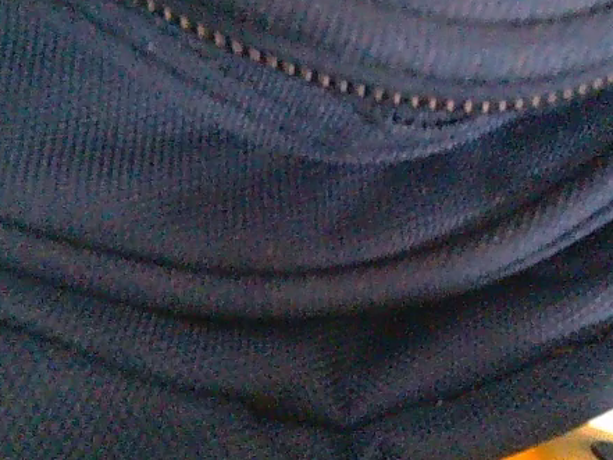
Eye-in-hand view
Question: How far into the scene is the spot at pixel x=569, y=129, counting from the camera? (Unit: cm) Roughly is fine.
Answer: 7 cm.

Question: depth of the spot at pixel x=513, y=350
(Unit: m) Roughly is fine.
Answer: 0.07 m.

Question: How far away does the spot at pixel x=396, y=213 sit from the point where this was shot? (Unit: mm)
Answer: 69 mm.

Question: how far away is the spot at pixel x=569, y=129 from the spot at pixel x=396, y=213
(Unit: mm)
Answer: 24 mm.

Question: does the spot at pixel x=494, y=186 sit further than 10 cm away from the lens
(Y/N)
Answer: N.

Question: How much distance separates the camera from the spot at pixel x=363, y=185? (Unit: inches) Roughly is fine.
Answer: 3 in.

